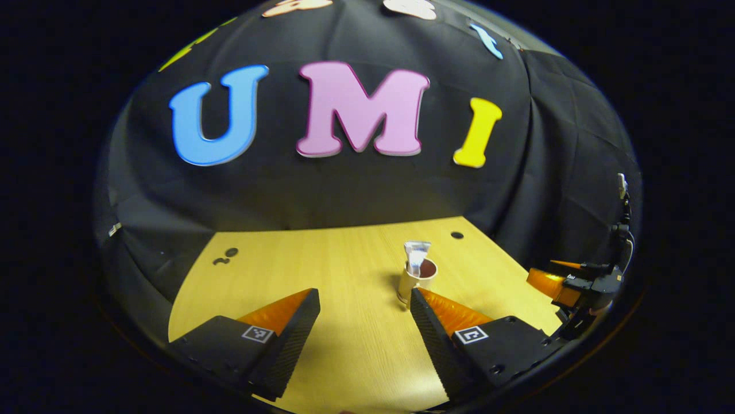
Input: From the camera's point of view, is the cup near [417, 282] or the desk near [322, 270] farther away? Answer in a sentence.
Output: Of the desk near [322, 270] and the cup near [417, 282], the one sitting further away is the desk.
